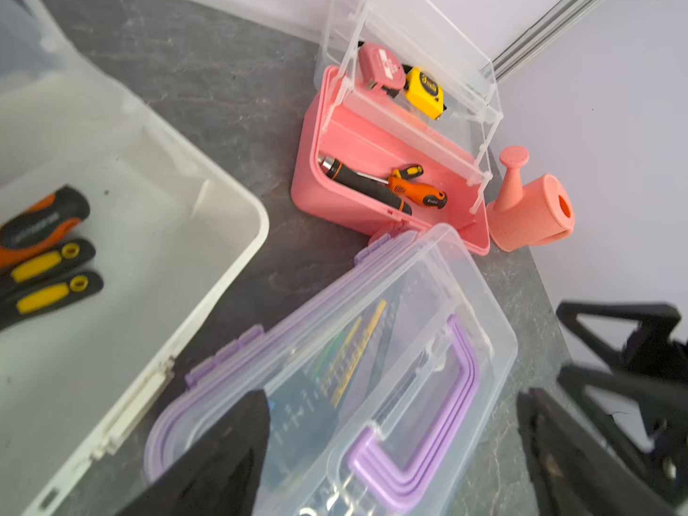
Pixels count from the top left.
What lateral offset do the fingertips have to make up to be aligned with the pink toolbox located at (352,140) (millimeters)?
Close to 48 millimeters left.

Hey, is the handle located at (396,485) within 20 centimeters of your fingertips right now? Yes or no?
Yes.

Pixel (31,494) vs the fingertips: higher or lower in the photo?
In the photo, pixel (31,494) appears lower than the fingertips.

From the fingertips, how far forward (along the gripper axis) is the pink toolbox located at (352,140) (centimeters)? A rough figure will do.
Something like 38 centimeters.

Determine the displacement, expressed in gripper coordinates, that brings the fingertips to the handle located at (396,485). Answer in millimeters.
It's 5 millimeters right, 120 millimeters down and 39 millimeters forward in the gripper's frame.

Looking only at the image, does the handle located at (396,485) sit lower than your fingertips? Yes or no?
Yes.

